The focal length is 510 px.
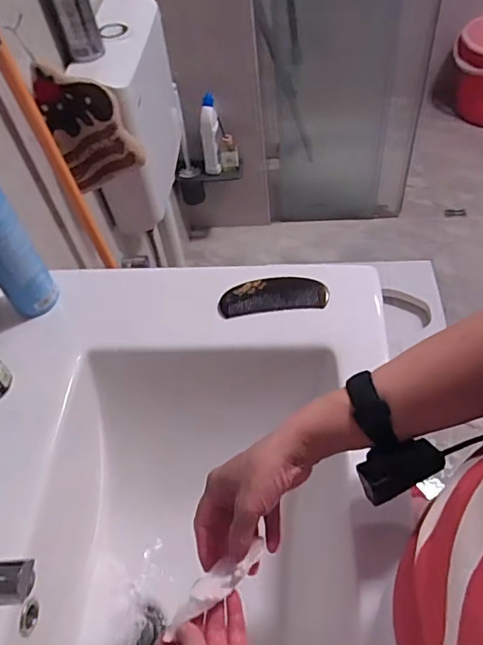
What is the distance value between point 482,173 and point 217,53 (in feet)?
3.623

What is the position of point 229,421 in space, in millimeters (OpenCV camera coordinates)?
(-15, 127, 674)

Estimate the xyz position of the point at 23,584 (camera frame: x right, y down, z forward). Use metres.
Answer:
(-0.158, 0.190, 0.394)

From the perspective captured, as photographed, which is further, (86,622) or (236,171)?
(236,171)

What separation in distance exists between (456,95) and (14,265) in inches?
74.18

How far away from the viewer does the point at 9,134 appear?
0.764m

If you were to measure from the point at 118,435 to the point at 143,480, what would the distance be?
0.068m

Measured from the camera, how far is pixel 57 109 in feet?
2.692

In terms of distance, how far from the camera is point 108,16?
104.5cm

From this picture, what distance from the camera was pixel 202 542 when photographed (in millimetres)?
468

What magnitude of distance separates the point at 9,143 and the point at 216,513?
24.64 inches

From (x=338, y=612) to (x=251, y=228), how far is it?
4.756 ft

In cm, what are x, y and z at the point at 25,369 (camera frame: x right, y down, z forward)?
(-28.1, 6.0, 69.2)

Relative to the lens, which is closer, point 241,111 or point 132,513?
point 132,513

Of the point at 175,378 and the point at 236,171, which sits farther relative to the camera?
the point at 236,171

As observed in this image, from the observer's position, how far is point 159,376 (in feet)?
2.191

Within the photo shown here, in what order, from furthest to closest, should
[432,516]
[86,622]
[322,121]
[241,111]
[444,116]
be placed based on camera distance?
1. [322,121]
2. [444,116]
3. [241,111]
4. [86,622]
5. [432,516]

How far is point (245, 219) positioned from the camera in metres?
1.879

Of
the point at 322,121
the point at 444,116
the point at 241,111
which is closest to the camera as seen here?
the point at 241,111

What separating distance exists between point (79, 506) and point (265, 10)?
54.39 inches

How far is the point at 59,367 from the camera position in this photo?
2.331 feet

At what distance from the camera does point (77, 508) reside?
696mm

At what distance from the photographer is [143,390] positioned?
26.56 inches
